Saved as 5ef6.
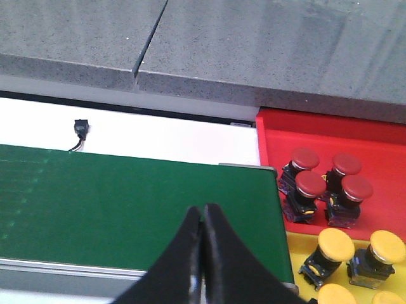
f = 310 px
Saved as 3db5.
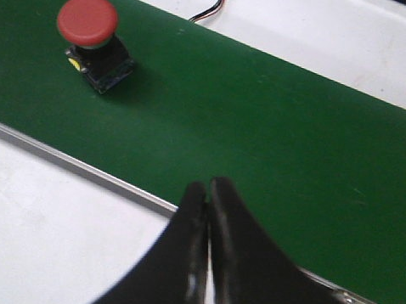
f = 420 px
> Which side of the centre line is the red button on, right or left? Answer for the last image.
Left
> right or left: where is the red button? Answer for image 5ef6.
Right
